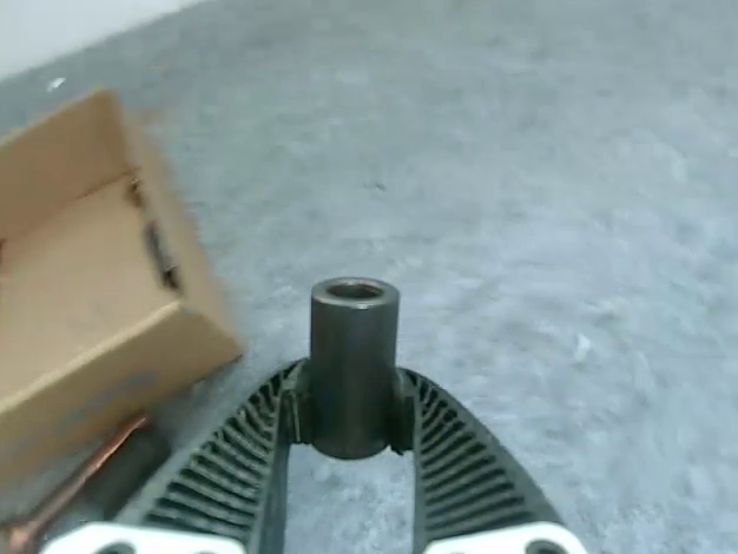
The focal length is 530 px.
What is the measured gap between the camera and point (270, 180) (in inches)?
11.28

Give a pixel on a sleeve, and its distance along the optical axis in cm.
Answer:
[354,360], 10.8 cm

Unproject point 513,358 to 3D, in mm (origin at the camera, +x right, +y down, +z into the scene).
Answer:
(57, 32, 209)

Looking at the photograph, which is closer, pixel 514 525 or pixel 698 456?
pixel 514 525

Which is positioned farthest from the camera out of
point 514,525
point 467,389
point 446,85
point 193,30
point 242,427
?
point 193,30

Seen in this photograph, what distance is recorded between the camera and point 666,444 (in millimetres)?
182

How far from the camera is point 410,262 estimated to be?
9.49 inches

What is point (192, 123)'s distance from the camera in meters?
0.32

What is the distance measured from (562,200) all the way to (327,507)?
0.16m

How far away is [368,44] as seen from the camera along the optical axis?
315 millimetres

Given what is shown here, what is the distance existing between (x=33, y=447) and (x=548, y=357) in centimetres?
21.4

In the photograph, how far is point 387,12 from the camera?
322mm

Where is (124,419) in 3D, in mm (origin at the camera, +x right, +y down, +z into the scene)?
(-109, 63, 240)

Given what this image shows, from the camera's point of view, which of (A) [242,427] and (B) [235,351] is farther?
(B) [235,351]

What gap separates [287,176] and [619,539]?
0.22 m

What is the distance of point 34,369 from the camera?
0.27 m

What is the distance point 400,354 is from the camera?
0.729 feet

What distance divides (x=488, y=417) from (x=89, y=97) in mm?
247
